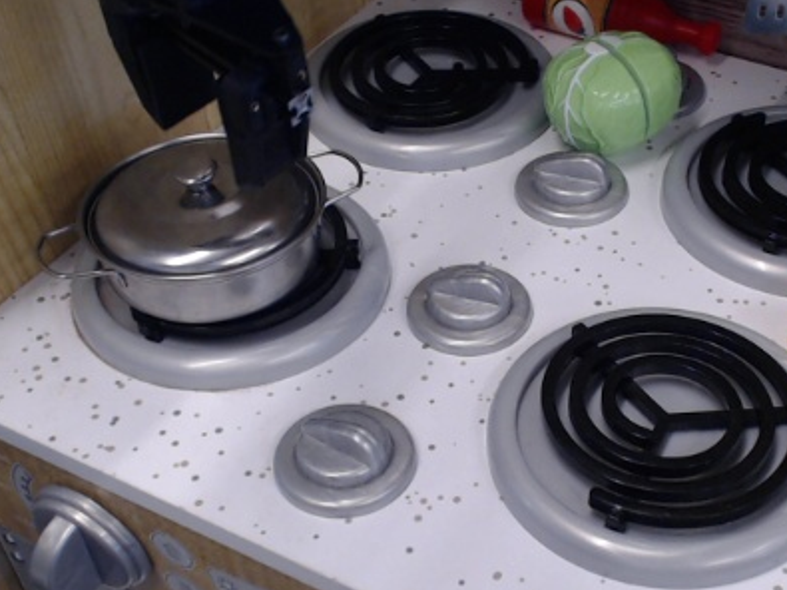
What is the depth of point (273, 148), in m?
0.418
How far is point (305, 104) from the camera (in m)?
0.389
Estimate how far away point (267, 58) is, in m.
0.383
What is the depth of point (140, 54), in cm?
42.4
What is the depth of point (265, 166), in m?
0.420
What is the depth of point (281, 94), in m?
0.382
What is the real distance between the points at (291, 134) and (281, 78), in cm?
4.3
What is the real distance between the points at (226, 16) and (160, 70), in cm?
6.7
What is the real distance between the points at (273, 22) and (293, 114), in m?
0.029
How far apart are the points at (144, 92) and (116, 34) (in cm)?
2.3
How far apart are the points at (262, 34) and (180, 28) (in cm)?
4.8
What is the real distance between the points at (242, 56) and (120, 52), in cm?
6.9
